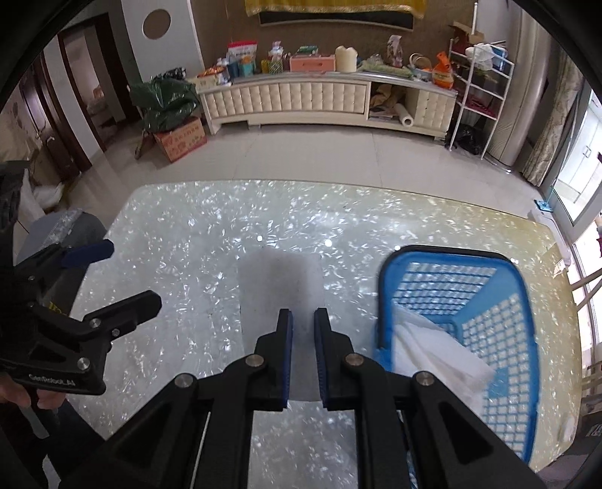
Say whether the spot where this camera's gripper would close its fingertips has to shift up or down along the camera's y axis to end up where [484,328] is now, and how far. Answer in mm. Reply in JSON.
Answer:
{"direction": "down", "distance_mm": 45}

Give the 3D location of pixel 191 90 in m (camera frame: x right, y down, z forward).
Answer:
(-0.691, -1.046, 1.035)

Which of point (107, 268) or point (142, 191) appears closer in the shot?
point (107, 268)

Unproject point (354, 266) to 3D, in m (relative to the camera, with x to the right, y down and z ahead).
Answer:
(0.073, 0.013, 0.316)

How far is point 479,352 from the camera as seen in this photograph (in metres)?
0.192

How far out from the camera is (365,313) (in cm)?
27.8

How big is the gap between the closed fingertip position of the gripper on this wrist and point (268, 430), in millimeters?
181

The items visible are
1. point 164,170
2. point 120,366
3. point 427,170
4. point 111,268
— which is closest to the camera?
point 120,366

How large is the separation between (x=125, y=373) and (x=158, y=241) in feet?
0.796

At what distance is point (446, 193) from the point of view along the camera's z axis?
997 mm

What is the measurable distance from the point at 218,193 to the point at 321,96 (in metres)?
1.182

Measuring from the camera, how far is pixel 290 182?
0.423 metres

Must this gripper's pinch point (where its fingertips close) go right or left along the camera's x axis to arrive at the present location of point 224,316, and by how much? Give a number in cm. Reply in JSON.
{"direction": "left", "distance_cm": 10.5}

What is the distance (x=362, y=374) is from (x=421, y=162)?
4.559 ft

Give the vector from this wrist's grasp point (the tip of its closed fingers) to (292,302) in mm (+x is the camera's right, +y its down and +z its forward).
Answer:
(-7, -10, 3)

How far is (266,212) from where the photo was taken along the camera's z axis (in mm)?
383

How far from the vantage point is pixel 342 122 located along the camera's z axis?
1303 mm

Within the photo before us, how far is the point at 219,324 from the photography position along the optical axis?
282 mm

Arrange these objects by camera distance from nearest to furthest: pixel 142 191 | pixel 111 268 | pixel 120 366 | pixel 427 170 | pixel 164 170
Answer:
pixel 120 366 < pixel 111 268 < pixel 142 191 < pixel 427 170 < pixel 164 170

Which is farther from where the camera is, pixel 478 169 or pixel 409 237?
pixel 478 169

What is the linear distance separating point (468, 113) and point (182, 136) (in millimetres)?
2048

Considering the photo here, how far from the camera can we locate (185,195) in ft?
1.415

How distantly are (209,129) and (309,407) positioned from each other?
71.72 inches

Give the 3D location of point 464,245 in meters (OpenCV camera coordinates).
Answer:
(0.274, -0.021, 0.321)

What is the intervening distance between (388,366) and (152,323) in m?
0.320

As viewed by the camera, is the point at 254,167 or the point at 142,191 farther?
the point at 254,167

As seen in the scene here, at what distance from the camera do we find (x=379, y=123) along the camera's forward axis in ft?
4.125
